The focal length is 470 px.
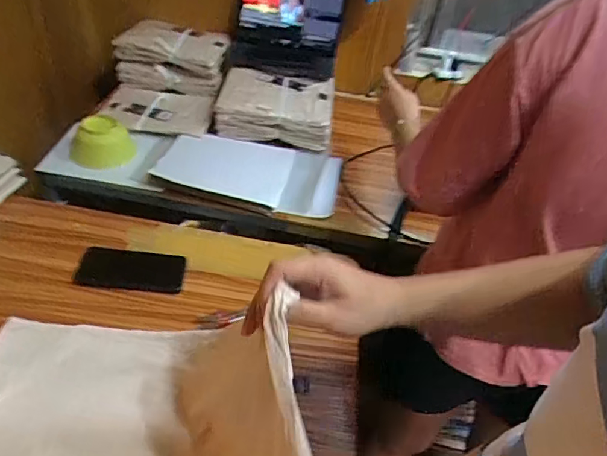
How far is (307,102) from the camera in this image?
108.5 centimetres

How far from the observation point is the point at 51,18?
1157 millimetres

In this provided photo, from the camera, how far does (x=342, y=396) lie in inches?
24.84

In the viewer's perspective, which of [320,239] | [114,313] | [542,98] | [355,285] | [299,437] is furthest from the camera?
[320,239]

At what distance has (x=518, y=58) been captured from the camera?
1.766 feet

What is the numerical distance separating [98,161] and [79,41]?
1.562 feet

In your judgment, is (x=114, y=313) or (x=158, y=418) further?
(x=114, y=313)

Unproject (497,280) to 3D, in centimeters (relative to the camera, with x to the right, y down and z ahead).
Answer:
(17.7, 4.9, 44.4)

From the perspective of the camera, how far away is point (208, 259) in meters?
0.77

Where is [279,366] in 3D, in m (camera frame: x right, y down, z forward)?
(-0.020, 0.115, 0.383)

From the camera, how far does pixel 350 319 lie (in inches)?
16.48

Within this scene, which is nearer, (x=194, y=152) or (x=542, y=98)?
(x=542, y=98)

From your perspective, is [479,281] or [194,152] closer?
[479,281]

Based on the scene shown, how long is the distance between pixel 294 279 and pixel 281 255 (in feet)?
1.34

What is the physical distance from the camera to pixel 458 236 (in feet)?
2.23

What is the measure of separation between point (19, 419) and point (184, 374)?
0.20 metres

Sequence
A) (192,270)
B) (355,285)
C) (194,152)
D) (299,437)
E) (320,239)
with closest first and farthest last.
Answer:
(299,437) < (355,285) < (192,270) < (320,239) < (194,152)

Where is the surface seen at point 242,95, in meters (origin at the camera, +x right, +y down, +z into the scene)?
(-0.138, -0.291, 1.057)

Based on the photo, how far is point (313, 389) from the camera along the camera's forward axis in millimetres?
625

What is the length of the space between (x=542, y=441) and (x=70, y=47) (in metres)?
1.35

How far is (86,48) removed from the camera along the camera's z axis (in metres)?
1.23

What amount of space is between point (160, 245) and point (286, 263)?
42.6 cm

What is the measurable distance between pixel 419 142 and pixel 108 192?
584 mm
